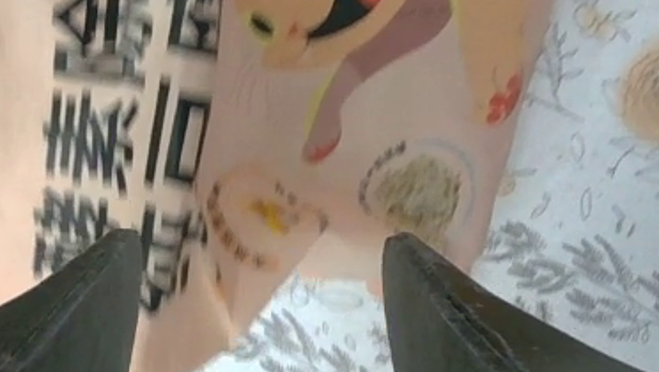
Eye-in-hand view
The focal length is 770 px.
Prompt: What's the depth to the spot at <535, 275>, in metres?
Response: Around 0.346 m

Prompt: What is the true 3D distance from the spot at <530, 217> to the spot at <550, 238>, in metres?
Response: Around 0.012 m

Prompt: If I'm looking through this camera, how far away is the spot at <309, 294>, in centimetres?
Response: Around 36.2 cm

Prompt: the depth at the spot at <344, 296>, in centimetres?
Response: Around 36.0 cm

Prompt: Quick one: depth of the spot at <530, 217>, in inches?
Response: Around 13.5 in

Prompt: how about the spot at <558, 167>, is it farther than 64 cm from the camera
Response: No

